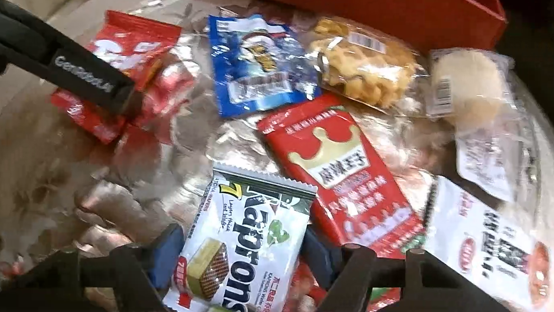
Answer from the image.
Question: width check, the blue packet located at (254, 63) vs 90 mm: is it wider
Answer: no

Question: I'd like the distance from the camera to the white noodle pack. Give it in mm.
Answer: 137 mm

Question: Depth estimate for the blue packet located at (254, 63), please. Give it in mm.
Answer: 199 mm

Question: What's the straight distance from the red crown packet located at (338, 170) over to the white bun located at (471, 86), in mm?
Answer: 113 mm

